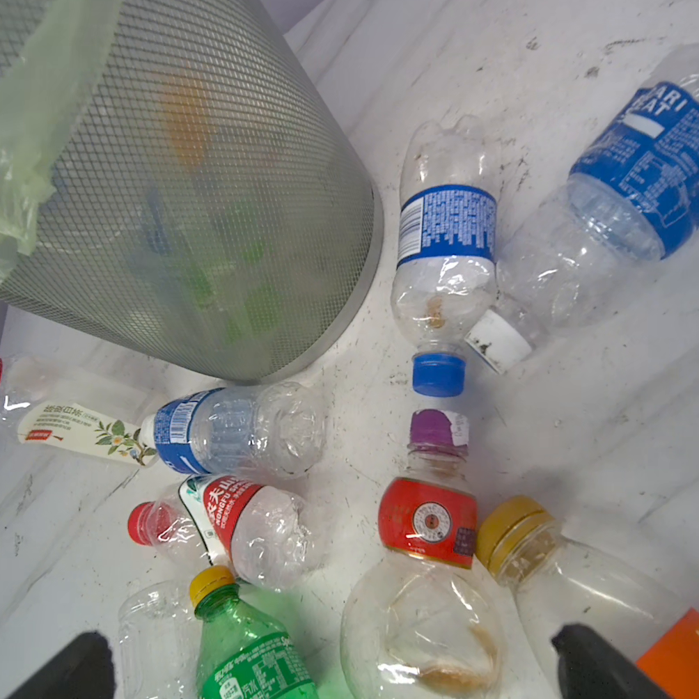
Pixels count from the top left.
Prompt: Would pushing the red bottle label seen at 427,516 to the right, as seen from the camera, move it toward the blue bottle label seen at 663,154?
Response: Yes.

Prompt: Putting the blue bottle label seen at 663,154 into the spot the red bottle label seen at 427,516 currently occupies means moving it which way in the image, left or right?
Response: Left.

